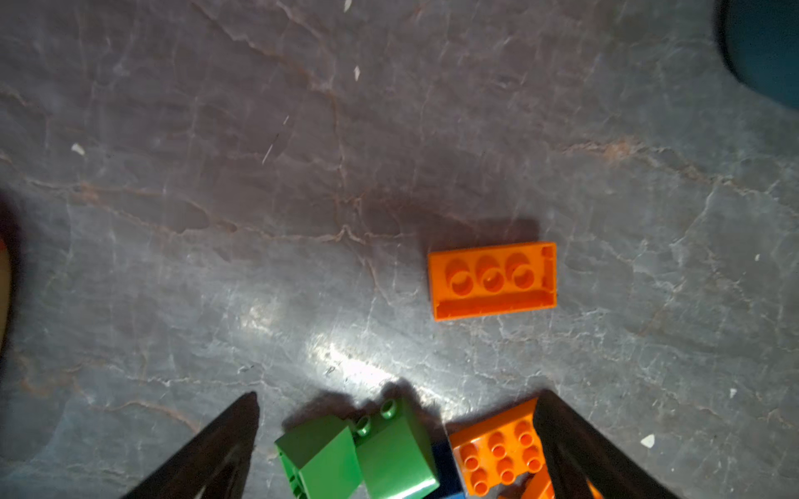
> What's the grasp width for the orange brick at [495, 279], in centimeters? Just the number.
3
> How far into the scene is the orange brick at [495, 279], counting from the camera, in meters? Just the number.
0.15
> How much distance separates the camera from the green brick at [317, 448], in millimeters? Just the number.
137
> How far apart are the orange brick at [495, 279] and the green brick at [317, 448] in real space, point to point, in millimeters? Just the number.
118
